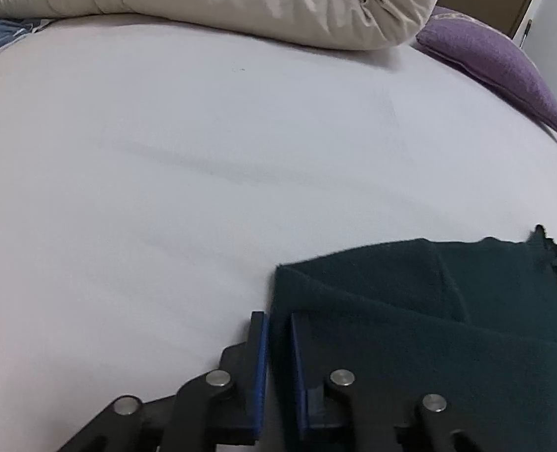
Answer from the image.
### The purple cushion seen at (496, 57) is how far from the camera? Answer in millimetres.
Around 416 mm

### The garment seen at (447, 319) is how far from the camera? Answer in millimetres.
Around 129 mm

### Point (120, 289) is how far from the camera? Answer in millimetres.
Around 116 mm

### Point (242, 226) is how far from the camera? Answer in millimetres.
Around 148 mm

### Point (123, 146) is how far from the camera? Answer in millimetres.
Around 168 mm

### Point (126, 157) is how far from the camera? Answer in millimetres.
Around 163 mm

